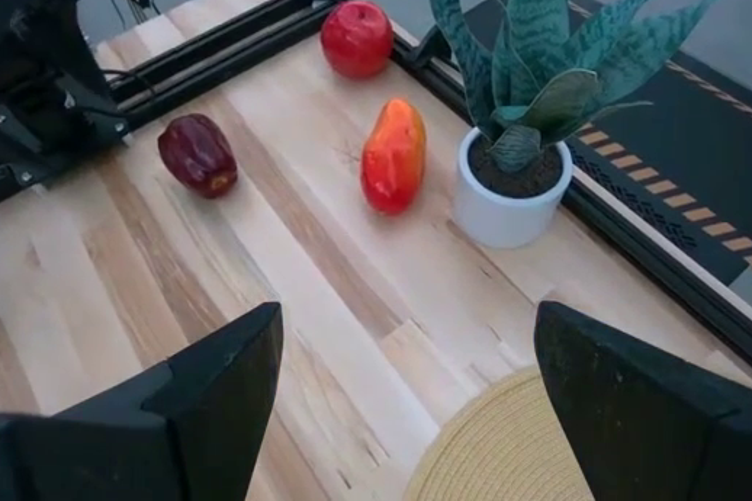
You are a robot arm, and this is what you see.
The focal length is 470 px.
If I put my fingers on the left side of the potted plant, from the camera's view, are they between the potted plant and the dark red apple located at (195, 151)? yes
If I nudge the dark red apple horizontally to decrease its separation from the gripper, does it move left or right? right
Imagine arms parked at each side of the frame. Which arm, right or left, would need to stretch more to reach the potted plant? left
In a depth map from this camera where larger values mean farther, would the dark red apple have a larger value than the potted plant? yes
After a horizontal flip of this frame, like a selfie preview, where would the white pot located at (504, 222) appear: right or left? left
